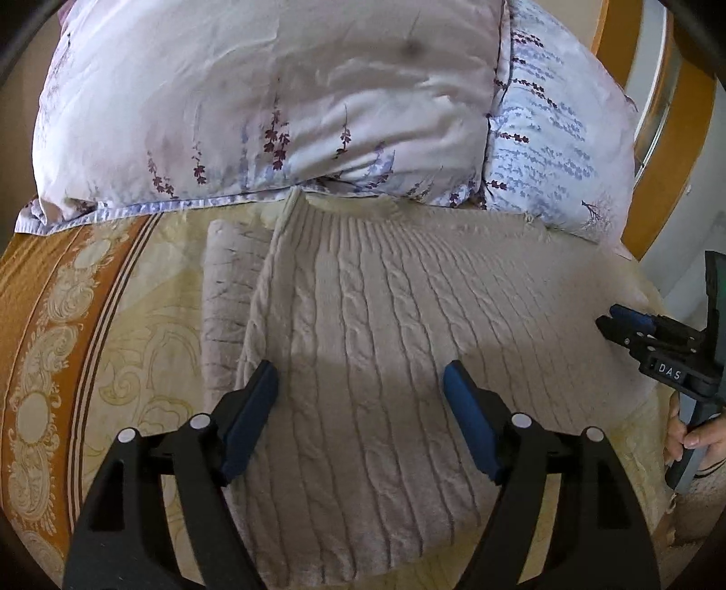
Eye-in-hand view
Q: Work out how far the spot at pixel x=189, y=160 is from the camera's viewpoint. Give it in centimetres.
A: around 16.7 cm
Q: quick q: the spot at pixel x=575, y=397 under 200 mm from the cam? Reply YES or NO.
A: YES
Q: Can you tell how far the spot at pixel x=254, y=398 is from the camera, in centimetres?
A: around 8.5 cm
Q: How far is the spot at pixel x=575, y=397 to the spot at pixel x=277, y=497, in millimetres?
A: around 168 mm
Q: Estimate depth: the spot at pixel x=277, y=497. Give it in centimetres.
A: around 7.8 cm
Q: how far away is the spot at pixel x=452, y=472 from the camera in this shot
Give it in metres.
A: around 0.092 m
